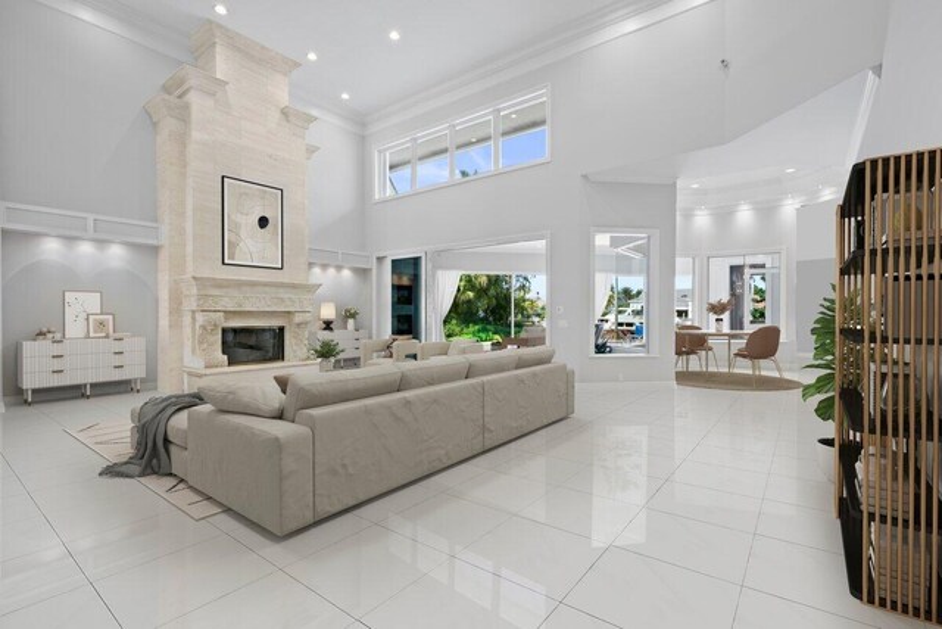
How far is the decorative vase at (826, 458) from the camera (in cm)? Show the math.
Opposite edges: (822, 436), (833, 483)
Actual size: about 36.1 cm
Size in pixels = sqrt((833 - 822)^2 + (483 - 436)^2) = 48 px
Focal length: about 460 px
Distance from the camera = focal length * actual size / size in pixels = 460 * 36.1 / 48 = 346.0 cm
